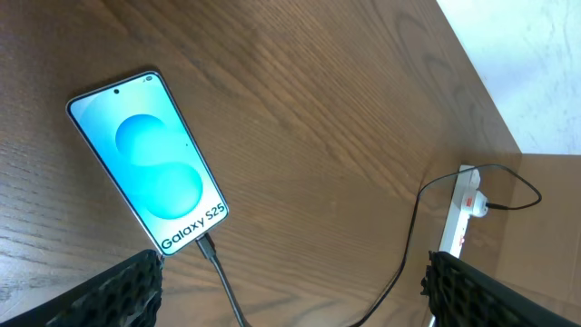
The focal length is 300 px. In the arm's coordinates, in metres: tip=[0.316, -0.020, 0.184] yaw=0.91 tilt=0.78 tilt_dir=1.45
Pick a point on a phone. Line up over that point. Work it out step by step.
Phone: at (125, 114)
Going straight down, the gripper lands at: (140, 190)
Gap right in the image ≈ -0.009 m
Gap up in the image ≈ 0.059 m
Image right, in the arm's axes = (cos(yaw), sin(yaw)) = (cos(0.91), sin(0.91)) = (0.614, 0.790)
Image up, in the arm's axes = (-sin(yaw), cos(yaw)) = (-0.790, 0.614)
Move = gap right × image right + gap up × image up = -0.009 × (0.614, 0.790) + 0.059 × (-0.790, 0.614) = (-0.052, 0.029) m
Goal = tip + move = (0.316, -0.020) + (-0.052, 0.029) = (0.264, 0.009) m
Length of the move = √((-0.052)² + 0.029²) = 0.060 m
Lined up before moving (within 0.02 m)? 0.060 ≥ 0.02, so no
